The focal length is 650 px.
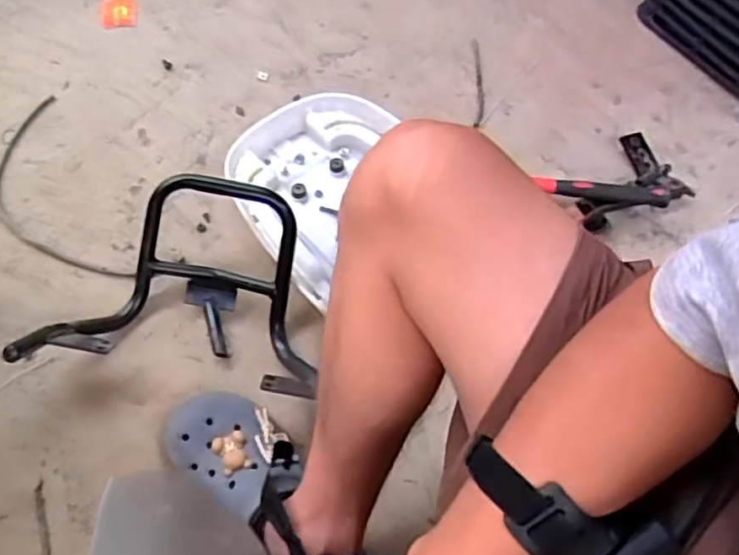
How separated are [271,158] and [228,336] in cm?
26.1

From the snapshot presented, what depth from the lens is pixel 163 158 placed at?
2.782 feet

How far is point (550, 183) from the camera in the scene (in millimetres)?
884

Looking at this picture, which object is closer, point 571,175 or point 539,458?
point 539,458

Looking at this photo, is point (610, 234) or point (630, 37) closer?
point (610, 234)

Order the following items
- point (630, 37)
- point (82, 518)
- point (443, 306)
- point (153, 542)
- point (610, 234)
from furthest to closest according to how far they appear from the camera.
point (630, 37) > point (610, 234) > point (82, 518) > point (443, 306) > point (153, 542)

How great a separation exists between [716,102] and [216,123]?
2.549ft

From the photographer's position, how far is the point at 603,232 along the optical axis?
915mm

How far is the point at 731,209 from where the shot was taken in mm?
969

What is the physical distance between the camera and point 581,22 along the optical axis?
113.1 centimetres

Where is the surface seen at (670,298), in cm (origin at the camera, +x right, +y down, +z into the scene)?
(14.7, 0.8, 34.8)

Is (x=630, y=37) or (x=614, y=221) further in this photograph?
(x=630, y=37)

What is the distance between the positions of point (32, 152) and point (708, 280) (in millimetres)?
789

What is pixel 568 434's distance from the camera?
14.12 inches

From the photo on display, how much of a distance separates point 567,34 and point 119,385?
0.900m

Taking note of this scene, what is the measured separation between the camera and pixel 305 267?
0.770 m

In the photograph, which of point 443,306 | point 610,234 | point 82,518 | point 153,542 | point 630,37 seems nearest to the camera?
point 153,542

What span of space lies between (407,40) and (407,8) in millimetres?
70

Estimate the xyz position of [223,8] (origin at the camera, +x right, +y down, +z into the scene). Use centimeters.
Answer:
(-23.5, -43.1, 98.4)

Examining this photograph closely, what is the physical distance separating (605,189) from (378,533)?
51.3cm

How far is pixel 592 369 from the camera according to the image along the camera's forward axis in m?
0.358

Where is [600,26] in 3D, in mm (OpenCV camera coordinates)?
(391, -435, 1135)

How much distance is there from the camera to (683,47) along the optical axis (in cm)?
108.6
